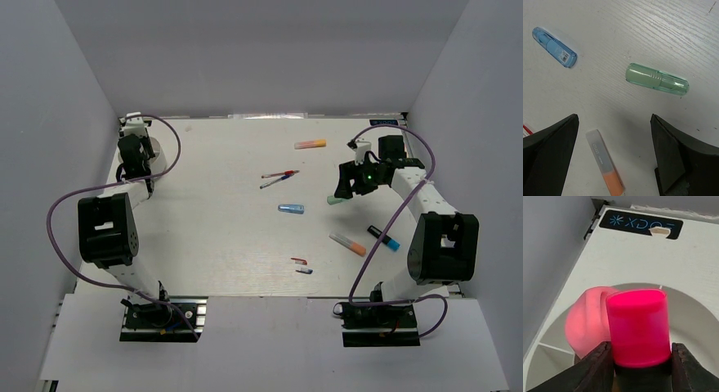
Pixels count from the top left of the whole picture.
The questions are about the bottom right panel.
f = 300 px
Q: For my lab report, what is the width of the pink cap seen at [638, 332]?
A: Approximately 2.7 centimeters.
Q: How far is the pink round-topped stick seen at [588, 320] from the round white bowl seen at [714, 339]?
A: Approximately 11.6 centimeters.
Q: What is the distance between the camera and the pink round-topped stick seen at [588, 320]?
A: Approximately 15.0 centimeters.
